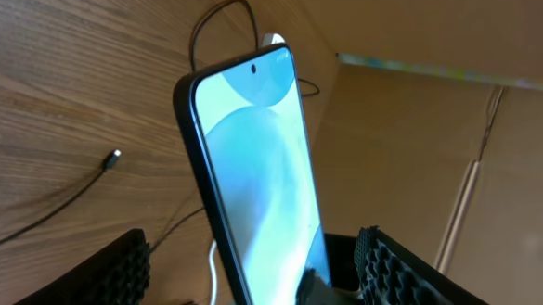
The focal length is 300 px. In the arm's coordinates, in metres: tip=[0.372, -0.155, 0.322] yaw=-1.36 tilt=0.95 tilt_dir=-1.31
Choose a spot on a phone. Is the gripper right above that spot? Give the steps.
Phone: pixel (237, 99)
Where the gripper would land: (221, 233)
Offset right in the picture ≈ 0.021 m
Offset up in the picture ≈ 0.040 m
Picture right, in the arm's axes = (cos(yaw), sin(yaw)) = (cos(-1.36), sin(-1.36)) = (0.209, -0.978)
Picture up, in the arm's axes = (-sin(yaw), cos(yaw)) = (0.978, 0.209)
Move = offset right × picture right + offset up × picture up = 0.021 × (0.209, -0.978) + 0.040 × (0.978, 0.209) = (0.044, -0.012) m
Goal = tip + move = (0.372, -0.155) + (0.044, -0.012) = (0.416, -0.167) m
Length of the move = √(0.044² + (-0.012)²) = 0.046 m
Lined up (within 0.02 m)? 0.046 ≥ 0.02, so no
